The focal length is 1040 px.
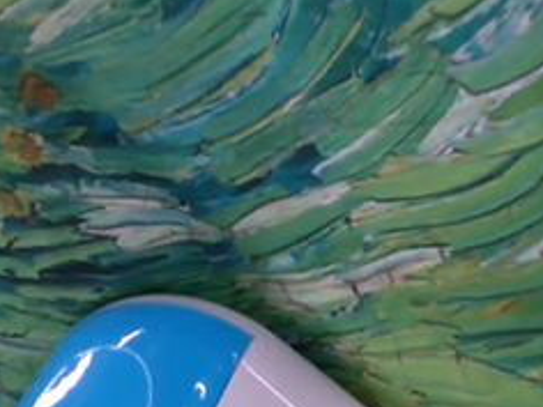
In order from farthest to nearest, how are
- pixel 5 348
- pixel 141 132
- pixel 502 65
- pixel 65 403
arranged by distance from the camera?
pixel 5 348 > pixel 65 403 > pixel 141 132 > pixel 502 65

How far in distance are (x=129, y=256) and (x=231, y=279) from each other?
3.1 cm

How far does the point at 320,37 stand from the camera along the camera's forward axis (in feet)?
0.823

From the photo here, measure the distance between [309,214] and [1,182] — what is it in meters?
0.094

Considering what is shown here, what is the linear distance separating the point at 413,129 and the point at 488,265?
40 millimetres

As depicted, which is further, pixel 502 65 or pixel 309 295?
pixel 309 295

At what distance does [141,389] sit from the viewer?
0.926 ft

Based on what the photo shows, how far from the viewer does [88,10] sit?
268mm

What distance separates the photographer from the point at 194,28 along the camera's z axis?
0.854 ft

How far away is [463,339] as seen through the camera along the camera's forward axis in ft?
0.883

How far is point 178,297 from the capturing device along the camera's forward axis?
28.8cm

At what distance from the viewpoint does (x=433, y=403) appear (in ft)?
0.919

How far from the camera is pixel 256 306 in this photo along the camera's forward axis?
0.288 m

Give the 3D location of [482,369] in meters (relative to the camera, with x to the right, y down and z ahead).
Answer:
(0.056, 0.044, 0.271)

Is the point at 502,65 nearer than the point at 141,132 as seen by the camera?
Yes

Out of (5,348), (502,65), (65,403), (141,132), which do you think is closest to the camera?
(502,65)

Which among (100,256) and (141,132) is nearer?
(141,132)

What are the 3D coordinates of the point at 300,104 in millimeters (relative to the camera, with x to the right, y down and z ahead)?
(7, -24, 259)

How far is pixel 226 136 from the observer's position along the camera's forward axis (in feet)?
0.881

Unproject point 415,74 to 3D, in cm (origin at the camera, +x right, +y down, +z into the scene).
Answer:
(3.4, -3.0, 24.6)

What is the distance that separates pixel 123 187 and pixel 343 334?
7.3cm

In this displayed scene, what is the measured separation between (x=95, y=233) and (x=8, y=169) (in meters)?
0.031

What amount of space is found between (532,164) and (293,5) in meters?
0.068
